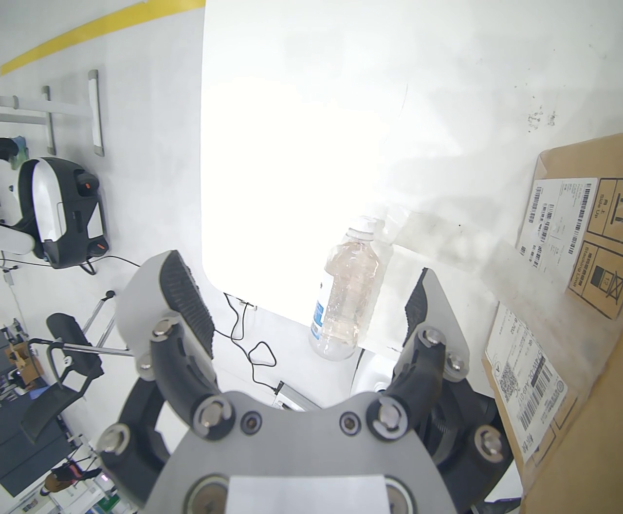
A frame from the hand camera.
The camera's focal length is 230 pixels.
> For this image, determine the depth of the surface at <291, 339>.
1171 millimetres
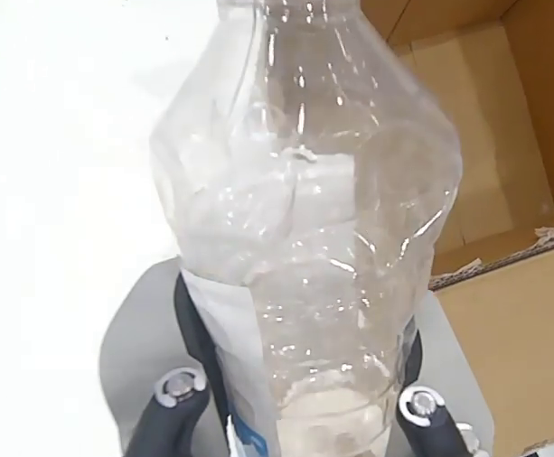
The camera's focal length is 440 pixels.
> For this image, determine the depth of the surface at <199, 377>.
92 millimetres
